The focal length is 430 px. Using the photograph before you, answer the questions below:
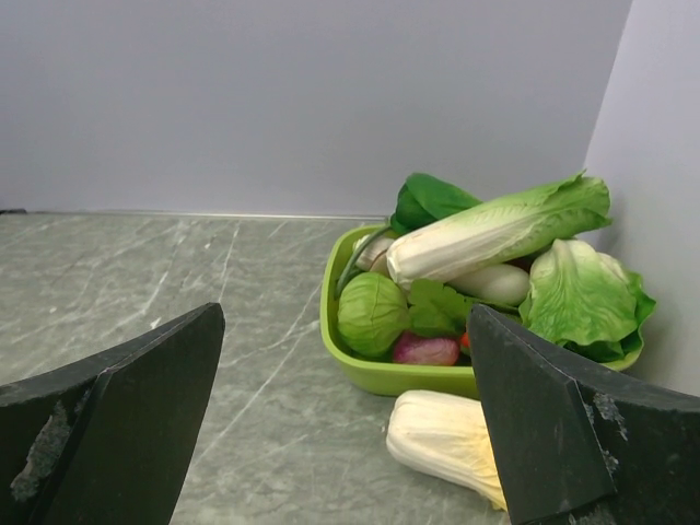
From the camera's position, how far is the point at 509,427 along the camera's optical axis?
108mm

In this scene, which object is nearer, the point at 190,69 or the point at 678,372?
the point at 678,372

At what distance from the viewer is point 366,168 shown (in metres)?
0.79

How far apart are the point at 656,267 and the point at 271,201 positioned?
2.113 feet

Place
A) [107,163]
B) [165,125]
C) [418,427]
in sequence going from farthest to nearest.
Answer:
[107,163] > [165,125] > [418,427]

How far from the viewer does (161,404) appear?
104mm

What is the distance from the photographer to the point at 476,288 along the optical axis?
53.9cm

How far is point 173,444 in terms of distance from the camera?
0.11 m

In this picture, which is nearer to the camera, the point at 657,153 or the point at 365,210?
the point at 657,153

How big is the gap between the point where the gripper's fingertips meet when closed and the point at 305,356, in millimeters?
428

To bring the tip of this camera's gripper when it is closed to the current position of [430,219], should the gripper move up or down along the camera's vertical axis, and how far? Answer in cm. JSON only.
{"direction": "up", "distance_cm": 7.3}

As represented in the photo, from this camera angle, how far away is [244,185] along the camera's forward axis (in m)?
0.84

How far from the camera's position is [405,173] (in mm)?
783

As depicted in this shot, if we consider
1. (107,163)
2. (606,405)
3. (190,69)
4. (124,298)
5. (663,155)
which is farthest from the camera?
(107,163)

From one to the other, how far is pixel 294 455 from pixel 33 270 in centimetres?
60.3

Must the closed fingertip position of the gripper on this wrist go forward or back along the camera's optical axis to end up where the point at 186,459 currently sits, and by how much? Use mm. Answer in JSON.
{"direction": "back", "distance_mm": 29}

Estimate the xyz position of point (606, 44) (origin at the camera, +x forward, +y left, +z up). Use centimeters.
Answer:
(60.5, -35.4, 30.7)

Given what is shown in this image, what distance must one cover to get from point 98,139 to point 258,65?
0.36 meters

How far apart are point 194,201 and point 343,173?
0.32m

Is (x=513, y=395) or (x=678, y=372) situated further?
(x=678, y=372)

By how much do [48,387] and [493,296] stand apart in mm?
520

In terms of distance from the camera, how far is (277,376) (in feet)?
1.75

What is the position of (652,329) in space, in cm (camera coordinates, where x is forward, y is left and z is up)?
(48.7, -33.7, -8.0)

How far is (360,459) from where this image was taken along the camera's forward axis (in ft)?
1.46

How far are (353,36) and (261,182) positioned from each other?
1.034ft

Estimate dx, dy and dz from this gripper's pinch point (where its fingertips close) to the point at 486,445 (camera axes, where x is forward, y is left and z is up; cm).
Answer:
(22.3, -11.7, -14.3)

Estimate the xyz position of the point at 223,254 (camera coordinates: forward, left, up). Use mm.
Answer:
(752, 235, 10)
